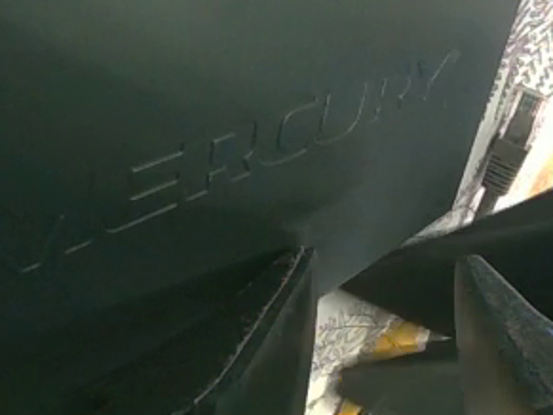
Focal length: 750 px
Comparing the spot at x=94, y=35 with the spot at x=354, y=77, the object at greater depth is the spot at x=354, y=77.
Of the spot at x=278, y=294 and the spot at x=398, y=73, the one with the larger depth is the spot at x=398, y=73.
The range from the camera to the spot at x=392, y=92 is 14.9 centimeters.
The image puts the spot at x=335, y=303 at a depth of 24.1 centimeters.
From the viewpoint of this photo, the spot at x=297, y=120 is 12.8 centimeters away.
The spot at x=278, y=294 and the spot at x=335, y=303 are 12.8 centimeters apart.
